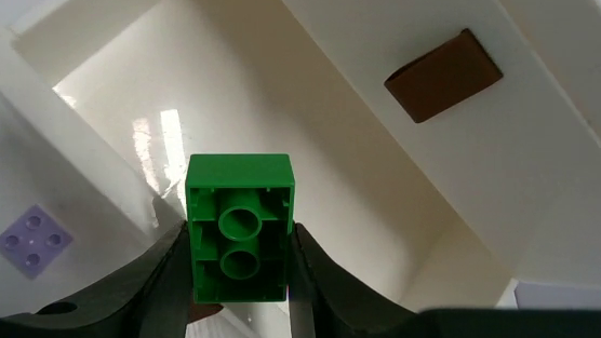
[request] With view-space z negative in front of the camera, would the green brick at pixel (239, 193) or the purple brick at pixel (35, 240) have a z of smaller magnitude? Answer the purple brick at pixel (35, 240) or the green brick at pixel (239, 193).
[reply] The green brick
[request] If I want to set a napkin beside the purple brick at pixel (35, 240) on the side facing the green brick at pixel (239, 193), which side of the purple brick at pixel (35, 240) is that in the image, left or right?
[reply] Right
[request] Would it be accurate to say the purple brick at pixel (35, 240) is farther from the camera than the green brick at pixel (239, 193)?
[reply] Yes
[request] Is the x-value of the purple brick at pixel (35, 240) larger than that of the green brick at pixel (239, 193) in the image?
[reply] No
